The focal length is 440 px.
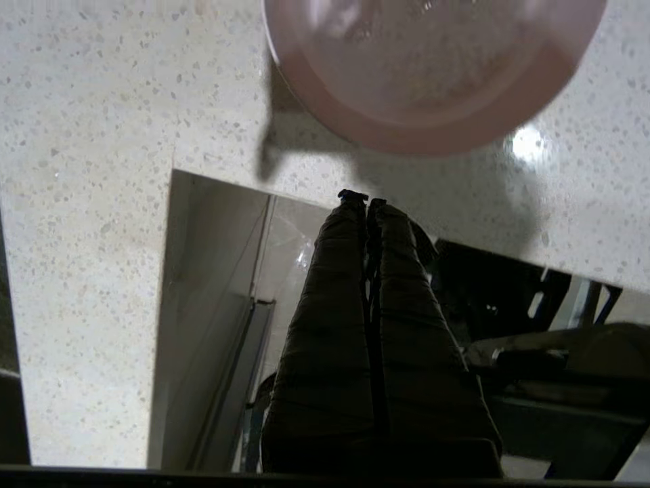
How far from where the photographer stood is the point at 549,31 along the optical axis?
0.174 meters

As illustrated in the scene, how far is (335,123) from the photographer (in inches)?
7.22

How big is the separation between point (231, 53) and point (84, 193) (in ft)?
0.384

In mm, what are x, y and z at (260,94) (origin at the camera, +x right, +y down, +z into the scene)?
(-31, -73, 216)

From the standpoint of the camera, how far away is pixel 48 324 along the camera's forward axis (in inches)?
11.70

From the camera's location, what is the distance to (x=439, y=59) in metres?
0.203

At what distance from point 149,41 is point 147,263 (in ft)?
0.413

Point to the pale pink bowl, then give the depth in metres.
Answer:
[426,68], 0.204 metres

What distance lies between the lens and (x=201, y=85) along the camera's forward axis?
21.6cm

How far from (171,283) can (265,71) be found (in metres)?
0.148

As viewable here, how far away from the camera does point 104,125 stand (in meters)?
0.228

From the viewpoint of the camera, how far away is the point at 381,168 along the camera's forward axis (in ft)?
0.755

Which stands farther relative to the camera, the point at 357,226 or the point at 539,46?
the point at 539,46

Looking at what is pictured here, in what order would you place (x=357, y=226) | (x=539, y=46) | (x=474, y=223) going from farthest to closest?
(x=474, y=223)
(x=539, y=46)
(x=357, y=226)

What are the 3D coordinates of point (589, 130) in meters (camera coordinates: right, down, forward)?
(0.129, -0.055, 0.218)

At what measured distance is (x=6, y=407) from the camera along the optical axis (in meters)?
0.677

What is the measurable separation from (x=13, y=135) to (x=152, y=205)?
79 millimetres
